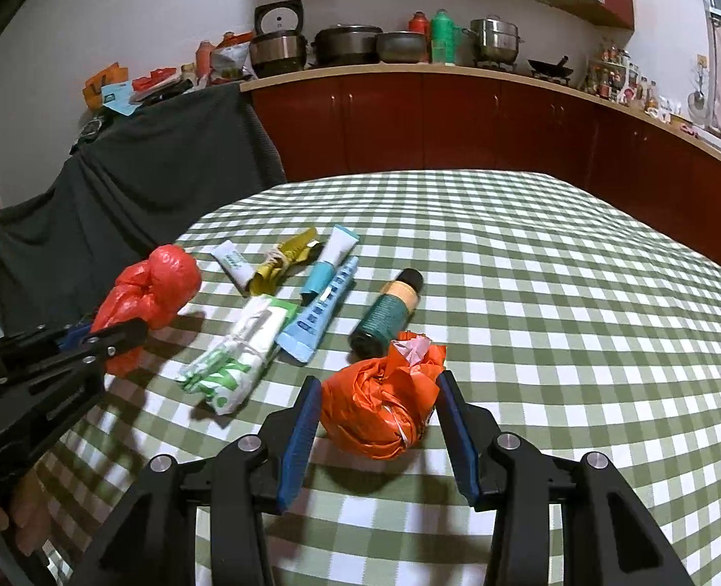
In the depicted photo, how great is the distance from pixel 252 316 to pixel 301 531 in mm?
119

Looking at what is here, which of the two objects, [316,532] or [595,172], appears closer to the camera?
[316,532]

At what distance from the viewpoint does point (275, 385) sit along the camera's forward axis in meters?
0.170

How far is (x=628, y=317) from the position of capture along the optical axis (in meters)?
0.182

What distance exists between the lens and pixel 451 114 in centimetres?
116.4

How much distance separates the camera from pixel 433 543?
0.098 metres

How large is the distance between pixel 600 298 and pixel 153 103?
1.614m

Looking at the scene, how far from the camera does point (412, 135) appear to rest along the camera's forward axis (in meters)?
1.217

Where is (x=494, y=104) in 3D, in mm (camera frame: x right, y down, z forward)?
(596, -874, 1140)

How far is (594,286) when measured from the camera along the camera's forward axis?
214 millimetres

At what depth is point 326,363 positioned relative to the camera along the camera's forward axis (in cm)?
18.1

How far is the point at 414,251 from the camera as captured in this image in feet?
0.854

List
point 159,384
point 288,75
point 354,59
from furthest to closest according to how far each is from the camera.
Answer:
point 354,59
point 288,75
point 159,384

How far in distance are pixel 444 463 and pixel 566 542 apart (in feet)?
0.275

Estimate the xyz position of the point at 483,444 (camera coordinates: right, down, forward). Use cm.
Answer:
(3.3, 4.1, 7.3)

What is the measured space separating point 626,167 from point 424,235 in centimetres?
169.4

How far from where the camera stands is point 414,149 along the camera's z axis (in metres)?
1.257

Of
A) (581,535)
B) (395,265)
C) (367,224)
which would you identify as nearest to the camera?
(581,535)

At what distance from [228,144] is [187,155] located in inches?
7.50

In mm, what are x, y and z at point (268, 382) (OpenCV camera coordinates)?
(-55, 52, 172)

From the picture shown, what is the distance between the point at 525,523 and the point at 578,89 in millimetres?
2291

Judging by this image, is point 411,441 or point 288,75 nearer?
point 411,441

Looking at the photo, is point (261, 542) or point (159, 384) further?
point (159, 384)
